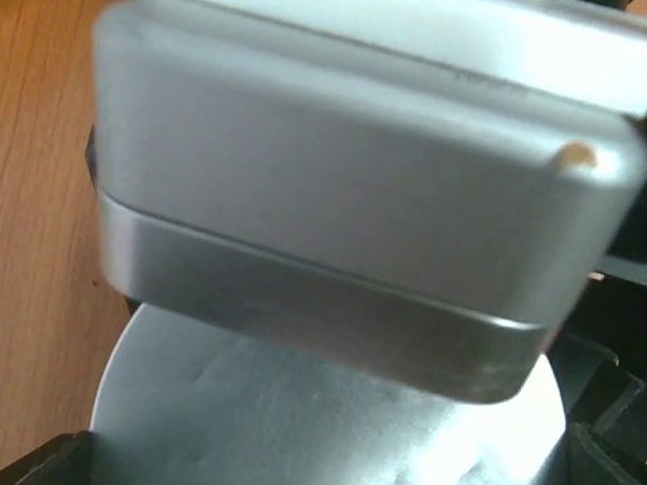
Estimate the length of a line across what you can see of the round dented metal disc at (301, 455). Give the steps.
Real span: about 7.7 cm
Endpoints: (94, 455), (560, 455)
Apparent span = 560 - 94 = 466 px
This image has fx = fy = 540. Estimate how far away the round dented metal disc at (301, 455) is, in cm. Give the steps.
Distance = focal length * real span / apparent span = 540 * 7.7 / 466 = 8.9 cm
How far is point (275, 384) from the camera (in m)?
0.092
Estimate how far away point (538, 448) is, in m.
0.087
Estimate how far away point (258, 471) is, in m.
0.088
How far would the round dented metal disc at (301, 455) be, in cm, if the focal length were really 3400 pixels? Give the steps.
Distance = focal length * real span / apparent span = 3400 * 7.7 / 466 = 56.2 cm
